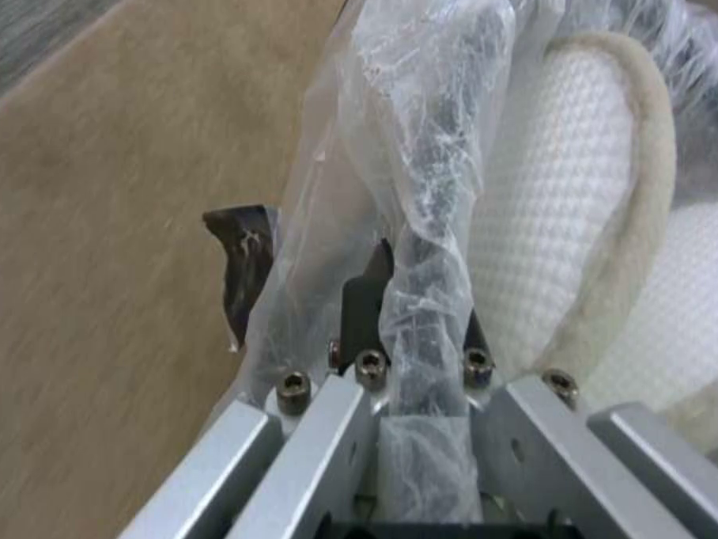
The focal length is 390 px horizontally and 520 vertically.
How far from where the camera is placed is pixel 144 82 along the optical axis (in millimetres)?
388

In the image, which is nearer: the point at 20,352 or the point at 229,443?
the point at 229,443

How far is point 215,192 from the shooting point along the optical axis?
393 mm

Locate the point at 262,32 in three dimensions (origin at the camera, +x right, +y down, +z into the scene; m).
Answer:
(-0.116, -0.215, 0.466)

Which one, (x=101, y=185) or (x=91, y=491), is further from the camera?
(x=101, y=185)

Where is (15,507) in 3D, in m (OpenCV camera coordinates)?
(-0.240, 0.125, 0.267)

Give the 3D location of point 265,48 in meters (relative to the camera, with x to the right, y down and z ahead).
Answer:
(-0.112, -0.198, 0.462)

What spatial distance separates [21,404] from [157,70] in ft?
0.851

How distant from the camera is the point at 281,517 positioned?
6.4 centimetres

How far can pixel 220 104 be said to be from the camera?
1.372 feet

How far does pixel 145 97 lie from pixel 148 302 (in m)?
0.159

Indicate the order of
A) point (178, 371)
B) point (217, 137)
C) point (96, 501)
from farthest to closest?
point (217, 137)
point (178, 371)
point (96, 501)

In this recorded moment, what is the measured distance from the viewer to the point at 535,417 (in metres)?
0.084

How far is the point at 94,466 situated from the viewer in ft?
0.957

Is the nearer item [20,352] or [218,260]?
[20,352]

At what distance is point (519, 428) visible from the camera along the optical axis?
3.44 inches

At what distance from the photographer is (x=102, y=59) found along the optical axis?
37.5 cm

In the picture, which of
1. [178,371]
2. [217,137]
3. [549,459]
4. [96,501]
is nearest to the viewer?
[549,459]

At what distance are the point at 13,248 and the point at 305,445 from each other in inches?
13.92

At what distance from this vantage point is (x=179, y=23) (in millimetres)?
420

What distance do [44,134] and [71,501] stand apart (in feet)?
0.766

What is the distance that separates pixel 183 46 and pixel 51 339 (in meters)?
0.255

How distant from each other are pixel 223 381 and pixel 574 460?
324 mm
